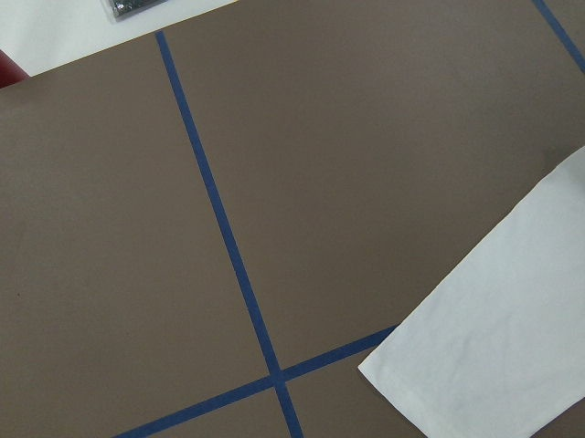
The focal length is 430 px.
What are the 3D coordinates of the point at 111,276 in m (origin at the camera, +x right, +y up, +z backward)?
(-0.174, -0.053, -0.407)

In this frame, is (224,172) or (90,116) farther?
(90,116)

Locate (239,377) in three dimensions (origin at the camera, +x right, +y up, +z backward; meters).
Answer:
(-0.046, -0.137, -0.373)

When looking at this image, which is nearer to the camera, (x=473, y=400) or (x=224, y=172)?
(x=473, y=400)

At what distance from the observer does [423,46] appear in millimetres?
454

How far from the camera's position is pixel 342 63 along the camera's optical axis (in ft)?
1.49

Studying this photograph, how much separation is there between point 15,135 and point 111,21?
0.807ft

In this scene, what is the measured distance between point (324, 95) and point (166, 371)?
0.31m

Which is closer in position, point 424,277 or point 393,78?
point 424,277

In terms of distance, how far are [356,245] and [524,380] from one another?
0.590ft

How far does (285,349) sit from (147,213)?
0.19 m

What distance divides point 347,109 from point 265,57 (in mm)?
111

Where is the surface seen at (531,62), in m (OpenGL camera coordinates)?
(0.247, 0.165, -0.440)

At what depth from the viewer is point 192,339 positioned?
384 mm

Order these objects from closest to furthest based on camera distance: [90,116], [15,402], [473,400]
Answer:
[473,400]
[15,402]
[90,116]

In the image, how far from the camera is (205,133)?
1.453 feet

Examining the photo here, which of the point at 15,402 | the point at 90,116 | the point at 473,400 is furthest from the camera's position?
the point at 90,116

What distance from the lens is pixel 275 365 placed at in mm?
373

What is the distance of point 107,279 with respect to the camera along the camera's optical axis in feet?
1.33

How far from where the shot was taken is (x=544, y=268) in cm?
37.9

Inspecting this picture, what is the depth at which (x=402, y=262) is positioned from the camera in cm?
39.1

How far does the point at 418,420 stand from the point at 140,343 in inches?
9.88

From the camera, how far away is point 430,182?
0.41 meters
